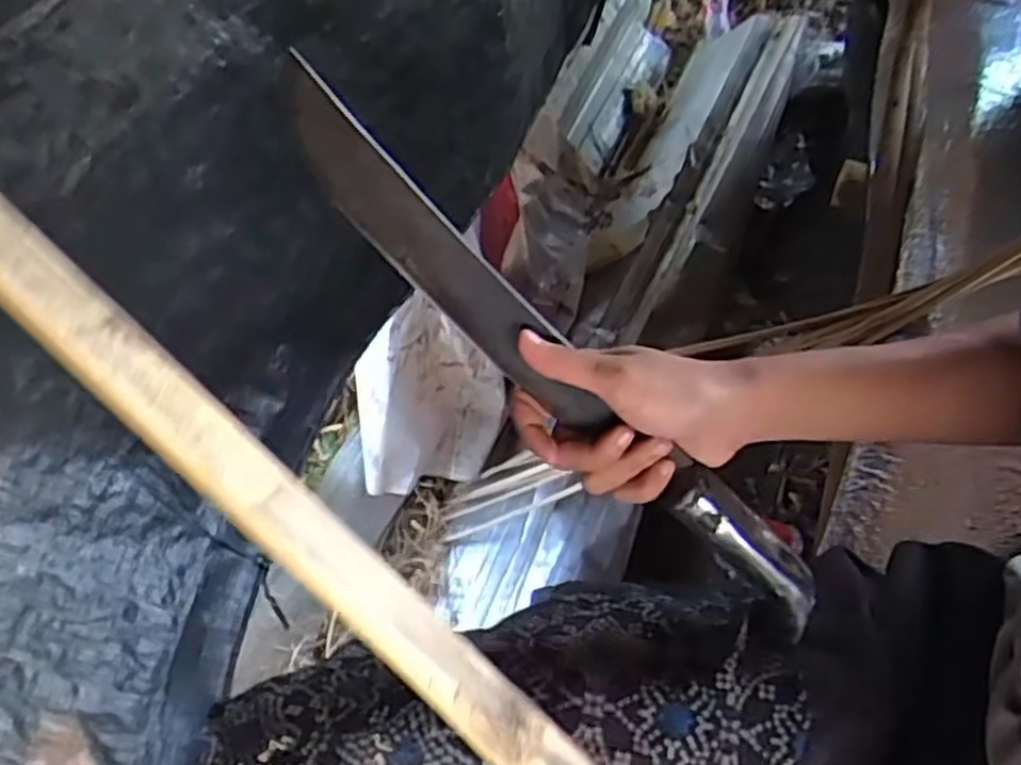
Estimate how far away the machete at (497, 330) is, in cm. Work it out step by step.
Edge pixels: (289, 101), (806, 621)
Real size ~ 37.4 cm
Size in the image = sqrt((806 - 289)**2 + (621 - 101)**2) = 733 px
Focal length ~ 830 px
Depth = focal length * real size / size in the image = 830 * 37.4 / 733 = 42.3 cm
